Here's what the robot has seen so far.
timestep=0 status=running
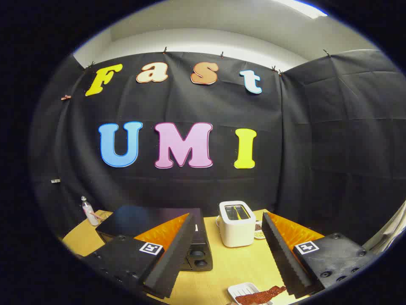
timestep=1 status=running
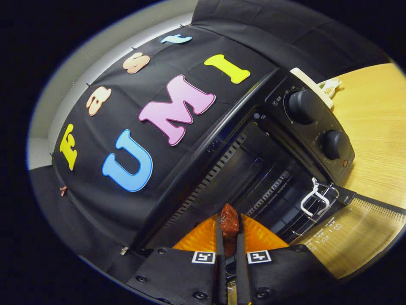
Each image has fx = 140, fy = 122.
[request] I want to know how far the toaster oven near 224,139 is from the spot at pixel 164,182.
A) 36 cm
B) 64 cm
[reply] B
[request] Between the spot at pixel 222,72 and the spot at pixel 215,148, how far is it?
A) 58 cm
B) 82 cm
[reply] B
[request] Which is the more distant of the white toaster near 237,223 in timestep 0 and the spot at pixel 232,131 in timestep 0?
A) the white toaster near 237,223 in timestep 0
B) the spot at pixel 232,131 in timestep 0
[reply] B
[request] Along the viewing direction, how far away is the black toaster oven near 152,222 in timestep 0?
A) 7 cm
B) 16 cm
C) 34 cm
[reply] C
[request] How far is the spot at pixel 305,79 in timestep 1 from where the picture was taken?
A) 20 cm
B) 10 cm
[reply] A
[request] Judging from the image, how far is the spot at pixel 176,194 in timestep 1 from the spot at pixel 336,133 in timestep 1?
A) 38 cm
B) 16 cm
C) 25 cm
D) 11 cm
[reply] B
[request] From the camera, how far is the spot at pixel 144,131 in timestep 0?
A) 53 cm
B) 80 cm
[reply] B
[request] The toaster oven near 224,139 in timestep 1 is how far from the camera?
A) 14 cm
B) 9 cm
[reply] B
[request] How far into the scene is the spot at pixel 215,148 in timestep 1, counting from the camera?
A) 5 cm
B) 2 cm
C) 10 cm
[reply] C
